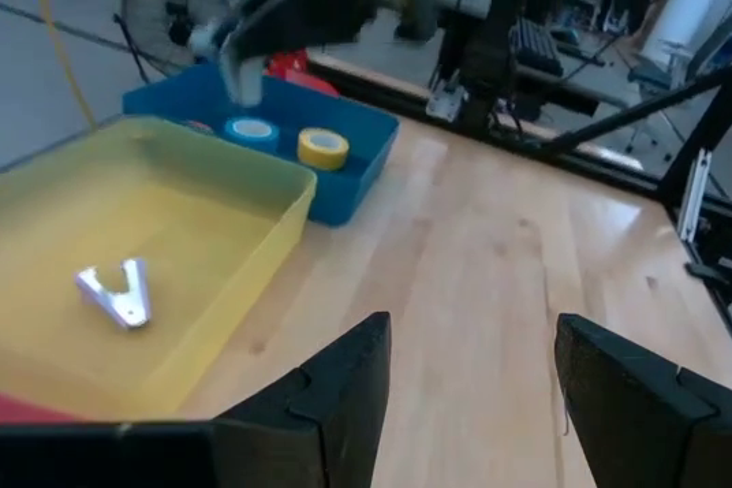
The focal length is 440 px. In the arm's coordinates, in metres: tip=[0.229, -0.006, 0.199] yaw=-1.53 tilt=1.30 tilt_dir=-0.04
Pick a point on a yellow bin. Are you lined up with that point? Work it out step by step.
Yellow bin: pixel (150, 192)
Spot straight below the gripper: below the picture
Offset right in the picture ~ -0.239 m
Offset up in the picture ~ 0.305 m
Picture right, in the arm's axes = (cos(yaw), sin(yaw)) = (cos(-1.53), sin(-1.53)) = (0.041, -0.999)
Picture up, in the arm's axes = (-sin(yaw), cos(yaw)) = (0.999, 0.041)
Move = offset right * picture right + offset up * picture up = -0.239 * (0.041, -0.999) + 0.305 * (0.999, 0.041) = (0.295, 0.251) m
Target = tip + move = (0.229, -0.006) + (0.295, 0.251) = (0.524, 0.245) m
Distance to move = sqrt(0.295**2 + 0.251**2) = 0.387 m
Lined up (within 0.02 m)? 0.387 >= 0.02, so no
